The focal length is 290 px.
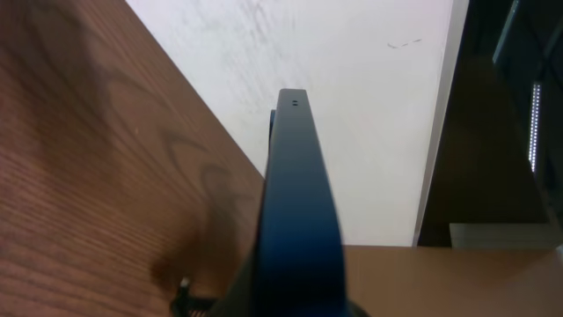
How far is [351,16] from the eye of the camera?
1.036 ft

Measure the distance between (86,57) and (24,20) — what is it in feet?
0.177

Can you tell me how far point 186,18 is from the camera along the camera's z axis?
0.345 metres

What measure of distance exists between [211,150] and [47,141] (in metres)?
0.256

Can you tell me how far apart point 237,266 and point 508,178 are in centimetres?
67.8

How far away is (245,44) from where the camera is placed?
0.366 meters

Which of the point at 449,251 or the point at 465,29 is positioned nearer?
the point at 465,29

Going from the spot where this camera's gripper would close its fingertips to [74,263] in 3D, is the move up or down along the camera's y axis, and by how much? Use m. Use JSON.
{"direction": "down", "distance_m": 0.064}

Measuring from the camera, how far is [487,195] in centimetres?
78.2

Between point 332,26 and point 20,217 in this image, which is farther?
point 332,26

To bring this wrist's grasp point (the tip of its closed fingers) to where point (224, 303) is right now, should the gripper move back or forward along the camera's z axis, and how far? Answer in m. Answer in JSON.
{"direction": "back", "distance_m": 0.037}

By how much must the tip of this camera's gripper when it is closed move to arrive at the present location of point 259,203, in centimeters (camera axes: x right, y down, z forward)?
(-5.5, 7.0, 56.9)

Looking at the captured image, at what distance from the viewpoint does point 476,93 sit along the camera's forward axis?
18.03 inches

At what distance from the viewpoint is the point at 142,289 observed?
1.108 ft

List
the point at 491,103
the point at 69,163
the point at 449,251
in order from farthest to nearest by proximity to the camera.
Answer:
1. the point at 449,251
2. the point at 491,103
3. the point at 69,163

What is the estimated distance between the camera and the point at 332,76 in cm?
39.3

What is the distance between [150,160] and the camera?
359 mm

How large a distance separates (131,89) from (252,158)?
1.033 feet

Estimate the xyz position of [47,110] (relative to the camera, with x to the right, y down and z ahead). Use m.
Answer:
(-0.208, -0.043, 0.249)

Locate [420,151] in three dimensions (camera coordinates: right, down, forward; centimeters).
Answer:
(25.2, -1.3, 52.2)

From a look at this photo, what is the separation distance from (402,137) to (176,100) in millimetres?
371

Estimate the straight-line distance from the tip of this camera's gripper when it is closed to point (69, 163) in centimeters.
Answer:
26.3

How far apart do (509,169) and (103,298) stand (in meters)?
0.811

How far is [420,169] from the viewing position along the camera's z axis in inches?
22.55

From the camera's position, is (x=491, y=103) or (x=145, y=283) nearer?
(x=145, y=283)

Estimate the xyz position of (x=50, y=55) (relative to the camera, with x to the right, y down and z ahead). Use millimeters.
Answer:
(-209, -93, 254)

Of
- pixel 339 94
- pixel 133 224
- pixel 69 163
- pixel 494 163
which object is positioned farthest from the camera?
pixel 494 163
